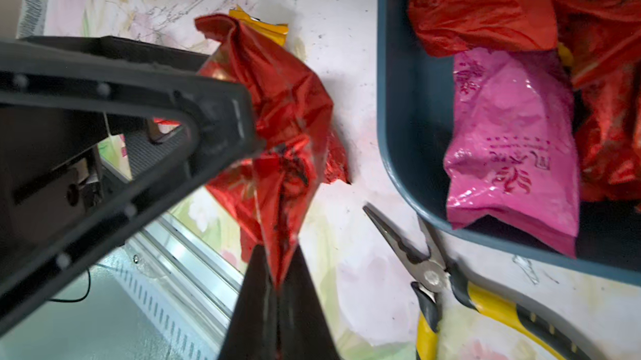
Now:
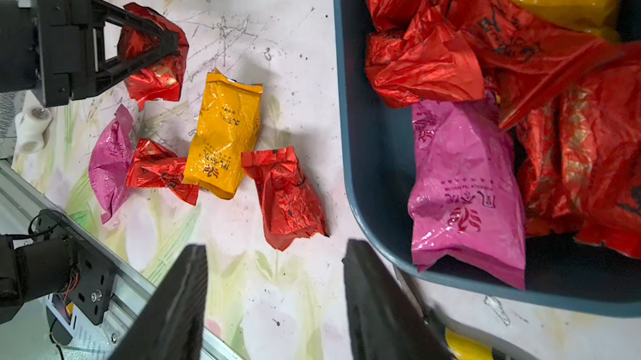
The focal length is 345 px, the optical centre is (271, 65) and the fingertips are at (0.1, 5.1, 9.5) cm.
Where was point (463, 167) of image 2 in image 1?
[515, 124]
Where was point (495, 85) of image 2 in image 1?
[564, 35]
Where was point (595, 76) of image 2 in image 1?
out of view
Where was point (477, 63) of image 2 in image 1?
[551, 8]
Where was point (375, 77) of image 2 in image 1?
[419, 21]
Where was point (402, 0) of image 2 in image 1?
out of view
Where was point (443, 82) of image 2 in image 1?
[504, 28]
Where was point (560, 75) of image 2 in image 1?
out of view
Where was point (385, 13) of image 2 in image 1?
out of view
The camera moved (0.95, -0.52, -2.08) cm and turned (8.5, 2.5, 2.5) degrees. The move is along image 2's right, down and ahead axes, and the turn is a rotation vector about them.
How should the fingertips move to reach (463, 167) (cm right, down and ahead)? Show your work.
In image 1: (515, 124)
Lens distortion: small
Corrected for the turn = (515, 124) rotated by (-8.5, -2.5, -2.5) degrees = (504, 165)
Disparity in x = 504 - 463 = 41 px
Pixels from centre = 504 - 271 = 233 px
Depth = (focal length × move right - pixels from centre × move ahead) / disparity = (345 × 0.95 - 233 × (-2.08)) / 41 = (327.75 - (-484.64)) / 41 = 812.39 / 41 = 19.8 cm
Right of the camera ≈ 11.0 cm
Down from the camera ≈ 5.5 cm
Offset = (right, down, depth) - fingertips = (11.0, 5.5, 19.8) - (0.1, 5.1, 9.5) = (10.9, 0.4, 10.3) cm
Between the fingers? no
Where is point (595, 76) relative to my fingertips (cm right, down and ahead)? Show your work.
In image 1: out of view, so can't triangulate
Estimated depth ≈ 16.5 cm
Right of the camera = (x - centre x) × depth / focal length = (595 - 271) × 16.5 / 345 = 15.5 cm
Down from the camera = (y - centre y) × depth / focal length = (76 - 65) × 16.5 / 345 = 0.5 cm
Offset = (right, down, depth) - fingertips = (15.5, 0.5, 16.5) - (0.1, 5.1, 9.5) = (15.4, -4.6, 7.0) cm
Between the fingers? no
